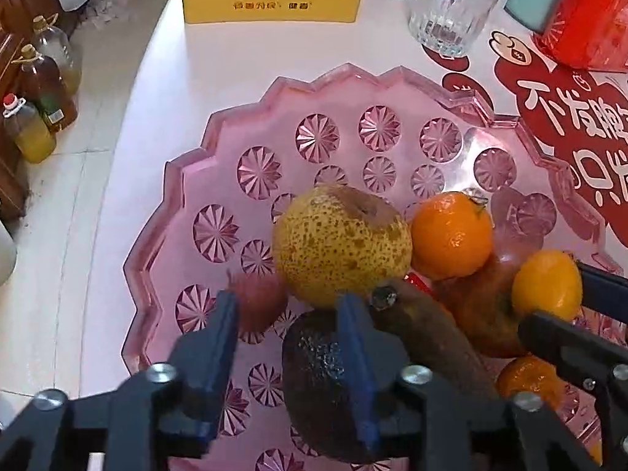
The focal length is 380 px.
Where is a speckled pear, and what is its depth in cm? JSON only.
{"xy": [340, 252], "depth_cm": 16.4}
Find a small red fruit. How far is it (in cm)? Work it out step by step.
Pixel: (257, 304)
Edges: (252, 273), (268, 328)
Size in pixels = √((268 - 252)² + (328 - 273)²) = 57 px
Real size ≈ 3.0 cm
Depth = focal length · real size / size in pixels = 380 · 3.0 / 57 = 20.0 cm
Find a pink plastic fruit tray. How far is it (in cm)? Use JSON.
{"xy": [408, 135], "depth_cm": 23.5}
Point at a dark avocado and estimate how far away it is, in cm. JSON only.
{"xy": [321, 387], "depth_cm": 13.7}
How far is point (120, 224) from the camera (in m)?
0.23
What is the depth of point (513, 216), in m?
0.22
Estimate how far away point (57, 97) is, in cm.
108.4
